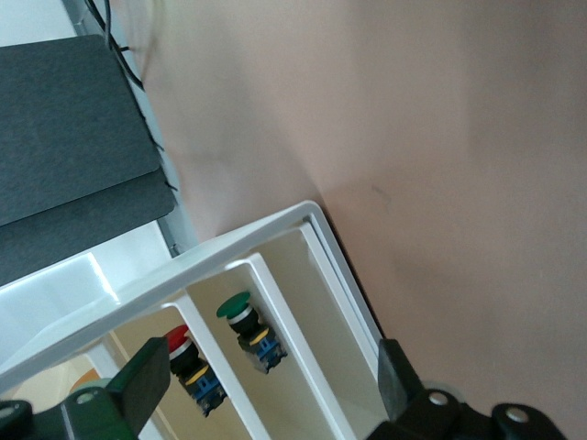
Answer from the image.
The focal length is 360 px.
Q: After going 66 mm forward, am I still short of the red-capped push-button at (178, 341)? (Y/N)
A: Y
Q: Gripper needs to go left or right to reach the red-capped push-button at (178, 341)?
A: Left
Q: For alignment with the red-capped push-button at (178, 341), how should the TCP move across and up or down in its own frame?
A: 95 mm left / 56 mm down
